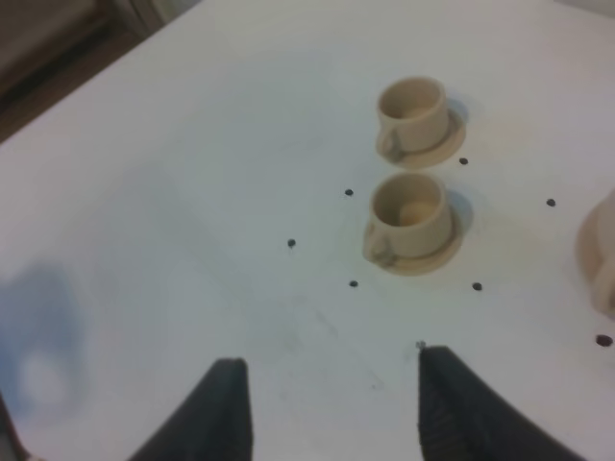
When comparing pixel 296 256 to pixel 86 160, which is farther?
pixel 86 160

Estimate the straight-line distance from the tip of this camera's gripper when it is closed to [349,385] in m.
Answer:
0.274

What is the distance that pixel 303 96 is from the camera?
1.863 feet

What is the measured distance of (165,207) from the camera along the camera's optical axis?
0.528m

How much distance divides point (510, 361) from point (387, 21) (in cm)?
38.0

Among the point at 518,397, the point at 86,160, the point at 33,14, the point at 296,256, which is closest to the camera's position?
the point at 518,397

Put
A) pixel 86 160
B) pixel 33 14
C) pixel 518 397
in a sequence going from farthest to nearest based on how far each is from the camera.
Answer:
pixel 33 14
pixel 86 160
pixel 518 397

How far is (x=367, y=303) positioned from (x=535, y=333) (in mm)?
111

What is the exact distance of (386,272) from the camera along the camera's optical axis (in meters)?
0.426

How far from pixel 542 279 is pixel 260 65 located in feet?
1.205

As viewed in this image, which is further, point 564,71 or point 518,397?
point 564,71

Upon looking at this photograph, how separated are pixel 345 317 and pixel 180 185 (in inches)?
8.57

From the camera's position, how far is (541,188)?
43.1 centimetres

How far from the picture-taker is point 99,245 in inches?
20.61

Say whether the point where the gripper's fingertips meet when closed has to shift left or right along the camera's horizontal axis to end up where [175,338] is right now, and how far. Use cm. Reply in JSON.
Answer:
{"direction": "left", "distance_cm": 10.4}

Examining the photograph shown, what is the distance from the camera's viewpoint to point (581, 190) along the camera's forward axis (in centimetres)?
42.1

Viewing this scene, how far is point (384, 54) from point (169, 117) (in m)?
0.226

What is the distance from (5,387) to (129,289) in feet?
0.385

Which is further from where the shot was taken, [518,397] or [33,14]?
[33,14]

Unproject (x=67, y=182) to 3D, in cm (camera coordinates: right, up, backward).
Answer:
(-24.0, 4.8, -58.6)

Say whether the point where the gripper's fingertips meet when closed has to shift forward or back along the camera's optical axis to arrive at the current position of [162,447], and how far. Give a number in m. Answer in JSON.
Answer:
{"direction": "back", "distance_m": 0.036}

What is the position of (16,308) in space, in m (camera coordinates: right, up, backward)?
(-0.250, -0.066, -0.505)

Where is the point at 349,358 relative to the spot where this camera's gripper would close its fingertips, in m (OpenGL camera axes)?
(0.024, -0.056, -0.275)

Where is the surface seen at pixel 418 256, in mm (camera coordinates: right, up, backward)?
(79, -18, -423)

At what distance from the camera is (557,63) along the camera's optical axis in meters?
0.501

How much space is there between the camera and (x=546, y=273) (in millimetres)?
391

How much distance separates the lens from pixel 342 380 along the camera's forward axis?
0.387 metres
